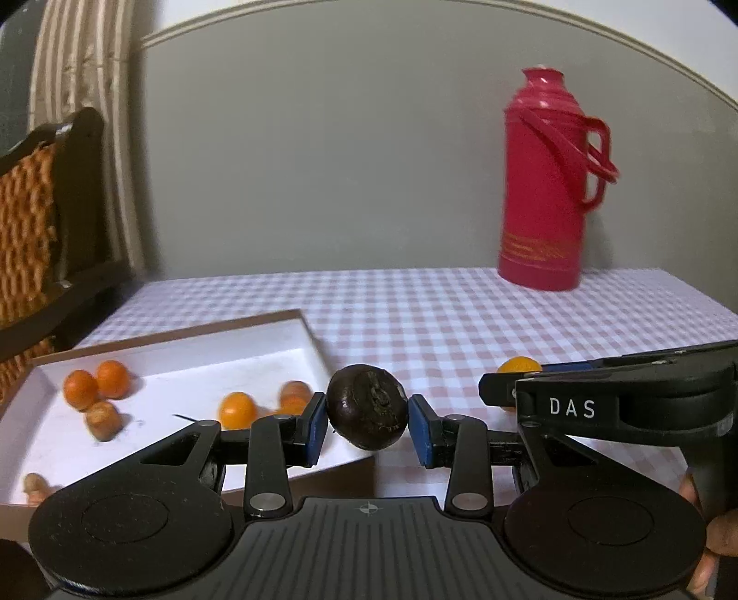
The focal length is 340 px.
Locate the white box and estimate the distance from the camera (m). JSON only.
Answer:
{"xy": [185, 356], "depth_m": 0.302}

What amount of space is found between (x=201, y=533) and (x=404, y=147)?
23.50 inches

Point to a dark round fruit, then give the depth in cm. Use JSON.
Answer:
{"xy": [368, 406], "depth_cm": 13.6}

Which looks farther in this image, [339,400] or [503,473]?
[503,473]

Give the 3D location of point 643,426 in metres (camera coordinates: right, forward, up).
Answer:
(0.083, 0.076, -0.033)

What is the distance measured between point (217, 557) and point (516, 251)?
543 mm

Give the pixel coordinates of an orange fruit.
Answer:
(519, 366)

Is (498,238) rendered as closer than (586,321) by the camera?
No

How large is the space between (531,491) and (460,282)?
1.598ft

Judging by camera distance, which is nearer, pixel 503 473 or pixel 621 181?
pixel 503 473

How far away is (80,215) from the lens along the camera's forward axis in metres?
0.45

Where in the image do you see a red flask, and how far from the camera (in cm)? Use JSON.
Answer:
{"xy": [549, 185], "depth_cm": 42.4}

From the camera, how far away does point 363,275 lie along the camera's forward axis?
0.56m

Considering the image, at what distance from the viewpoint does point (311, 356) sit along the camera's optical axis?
0.30m

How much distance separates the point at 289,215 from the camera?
59.1cm

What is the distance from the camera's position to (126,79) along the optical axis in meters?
0.43

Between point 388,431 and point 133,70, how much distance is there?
2.680 ft

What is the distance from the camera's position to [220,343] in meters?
0.31

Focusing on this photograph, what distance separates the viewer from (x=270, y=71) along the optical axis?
0.48 metres

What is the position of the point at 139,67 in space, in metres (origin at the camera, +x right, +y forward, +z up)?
(-0.479, 0.452, 0.521)

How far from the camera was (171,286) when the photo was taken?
0.56 m
